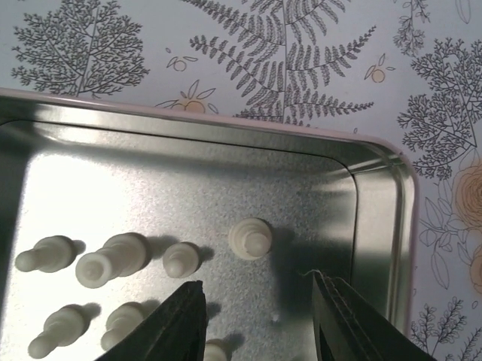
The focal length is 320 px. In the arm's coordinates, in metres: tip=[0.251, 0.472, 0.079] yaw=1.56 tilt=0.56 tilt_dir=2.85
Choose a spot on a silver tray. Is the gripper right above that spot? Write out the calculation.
Silver tray: pixel (81, 169)
Spot straight below the gripper: (246, 265)
Gap right in the picture ≈ -0.078 m
Gap up in the picture ≈ 0.046 m
Picture right, in the arm's axes = (cos(yaw), sin(yaw)) = (cos(1.56), sin(1.56)) = (0.011, 1.000)
Picture up, in the arm's axes = (-sin(yaw), cos(yaw)) = (-1.000, 0.011)
Move = gap right × picture right + gap up × picture up = -0.078 × (0.011, 1.000) + 0.046 × (-1.000, 0.011) = (-0.047, -0.077) m
Goal = tip + move = (0.251, 0.472) + (-0.047, -0.077) = (0.204, 0.395) m
Distance to move = √((-0.047)² + (-0.077)²) = 0.090 m
Lined up (within 0.02 m)? 0.090 ≥ 0.02, so no
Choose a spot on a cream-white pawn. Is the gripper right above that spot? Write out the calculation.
Cream-white pawn: pixel (50, 256)
Spot straight below the gripper: (246, 265)
Gap right in the picture ≈ -0.084 m
Gap up in the picture ≈ 0.008 m
Picture right, in the arm's axes = (cos(yaw), sin(yaw)) = (cos(1.56), sin(1.56)) = (0.011, 1.000)
Picture up, in the arm's axes = (-sin(yaw), cos(yaw)) = (-1.000, 0.011)
Move = gap right × picture right + gap up × picture up = -0.084 × (0.011, 1.000) + 0.008 × (-1.000, 0.011) = (-0.009, -0.084) m
Goal = tip + move = (0.251, 0.472) + (-0.009, -0.084) = (0.242, 0.388) m
Distance to move = √((-0.009)² + (-0.084)²) = 0.084 m
Lined up (within 0.02 m)? 0.084 ≥ 0.02, so no
